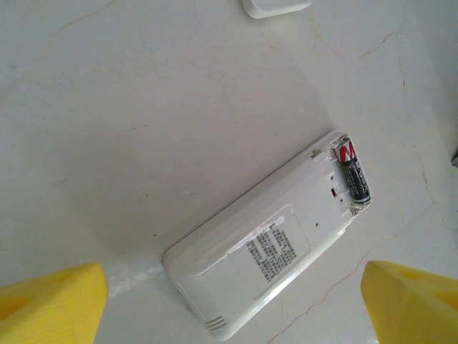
### Cutting the photo along a vertical line between the loaded battery at (353, 175) and the remote at (265, 251), which half, right or left, would the remote at (265, 251) end up in?
A) right
B) left
B) left

### With x increasing rightward, is the step dx from the loaded battery at (353, 175) to the image centre positive?
A) yes
B) no
B) no

